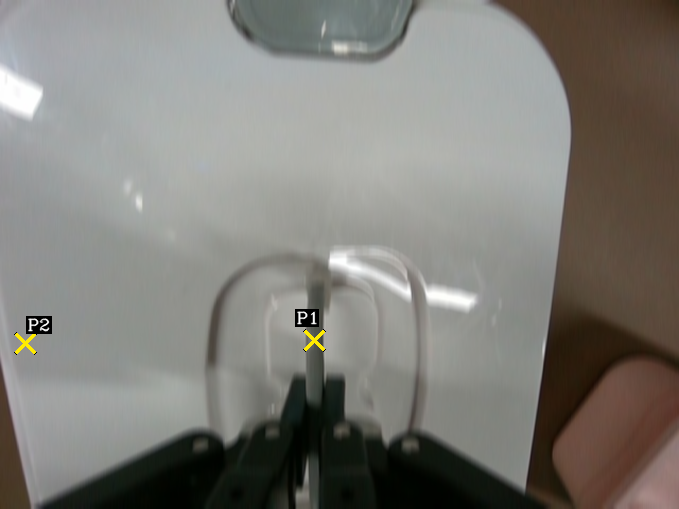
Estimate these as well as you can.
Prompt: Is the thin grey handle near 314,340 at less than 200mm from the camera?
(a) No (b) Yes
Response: b

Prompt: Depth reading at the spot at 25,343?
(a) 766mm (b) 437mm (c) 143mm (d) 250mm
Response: c

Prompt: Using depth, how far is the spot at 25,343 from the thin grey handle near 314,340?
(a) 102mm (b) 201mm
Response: a

